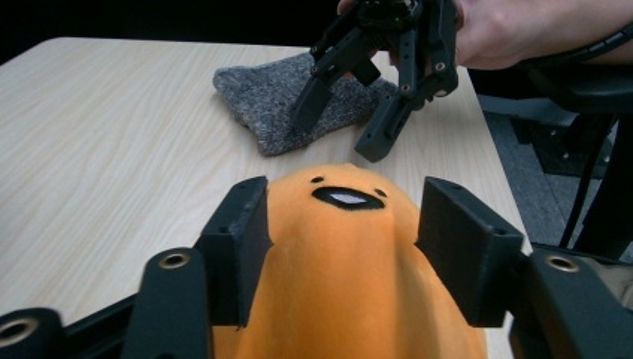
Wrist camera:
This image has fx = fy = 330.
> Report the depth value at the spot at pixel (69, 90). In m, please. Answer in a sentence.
The estimated depth of the spot at pixel (69, 90) from the camera is 0.379 m.
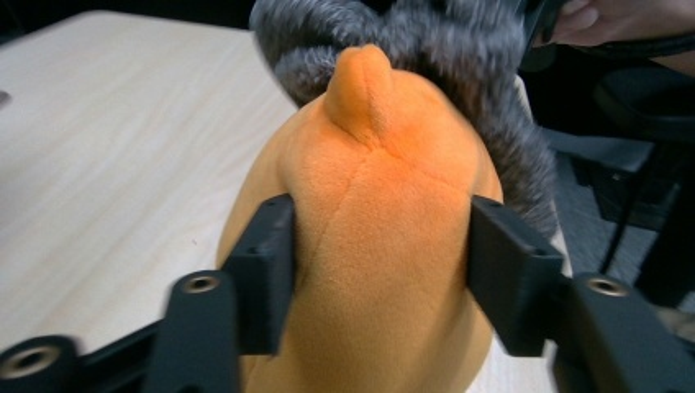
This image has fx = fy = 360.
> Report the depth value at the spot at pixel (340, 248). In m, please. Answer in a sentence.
The estimated depth of the spot at pixel (340, 248) from the camera is 0.084 m.
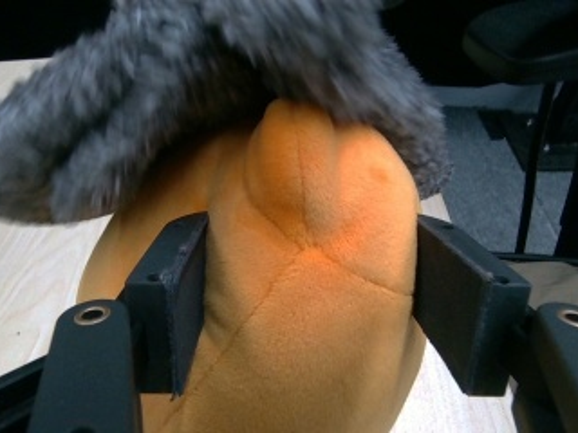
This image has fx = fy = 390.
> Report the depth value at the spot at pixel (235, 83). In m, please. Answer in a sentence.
The estimated depth of the spot at pixel (235, 83) from the camera is 0.095 m.
